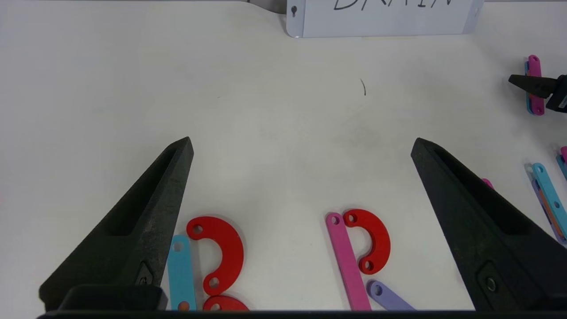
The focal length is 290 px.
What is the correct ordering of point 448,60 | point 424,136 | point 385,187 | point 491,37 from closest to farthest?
point 385,187 < point 424,136 < point 448,60 < point 491,37

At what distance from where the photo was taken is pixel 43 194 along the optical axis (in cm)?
25.6

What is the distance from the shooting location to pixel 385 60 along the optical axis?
1.381 feet

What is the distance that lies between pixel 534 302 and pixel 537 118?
526 millimetres

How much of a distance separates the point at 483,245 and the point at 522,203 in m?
0.401

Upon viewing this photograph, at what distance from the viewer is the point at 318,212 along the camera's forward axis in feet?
1.013

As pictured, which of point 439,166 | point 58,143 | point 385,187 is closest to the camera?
point 439,166

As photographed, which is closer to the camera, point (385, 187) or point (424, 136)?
point (385, 187)

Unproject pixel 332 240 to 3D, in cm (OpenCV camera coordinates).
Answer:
(5.4, 8.6, 29.6)

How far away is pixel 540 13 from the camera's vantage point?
57.2 centimetres

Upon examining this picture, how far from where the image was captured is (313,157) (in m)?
0.332

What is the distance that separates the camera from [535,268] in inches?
2.61

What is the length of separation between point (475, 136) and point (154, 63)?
0.439 m

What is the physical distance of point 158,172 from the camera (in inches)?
3.80

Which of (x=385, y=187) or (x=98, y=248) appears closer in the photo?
(x=98, y=248)

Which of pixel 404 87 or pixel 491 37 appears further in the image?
pixel 491 37

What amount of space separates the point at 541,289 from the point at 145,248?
0.095m

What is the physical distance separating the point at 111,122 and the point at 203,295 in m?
0.196

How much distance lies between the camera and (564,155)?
414mm

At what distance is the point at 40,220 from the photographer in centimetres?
24.9

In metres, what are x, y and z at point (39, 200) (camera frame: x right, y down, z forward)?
(-0.217, 0.039, 0.254)

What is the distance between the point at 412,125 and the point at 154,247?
1.240ft

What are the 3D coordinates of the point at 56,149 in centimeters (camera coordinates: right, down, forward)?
(-21.6, -0.8, 27.4)
